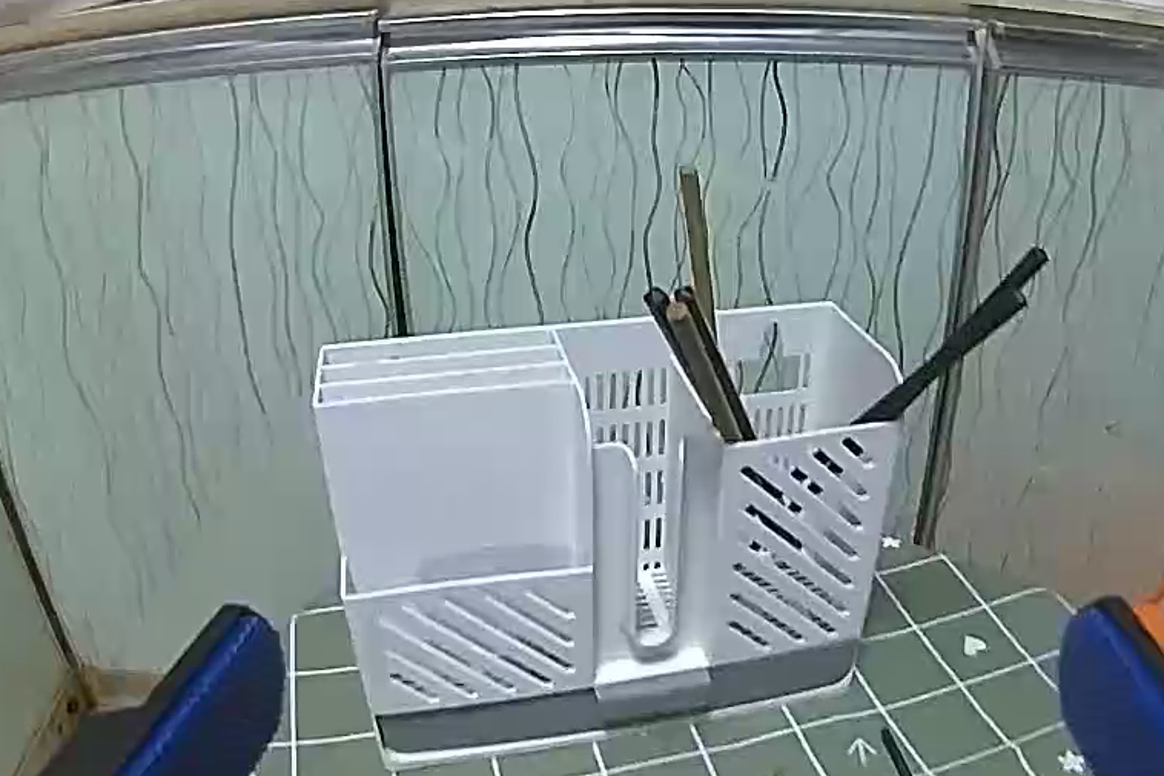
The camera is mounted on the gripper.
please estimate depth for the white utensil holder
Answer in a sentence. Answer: The distance between the camera and the white utensil holder comes out to 39.0 cm.
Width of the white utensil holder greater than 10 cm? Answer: Yes.
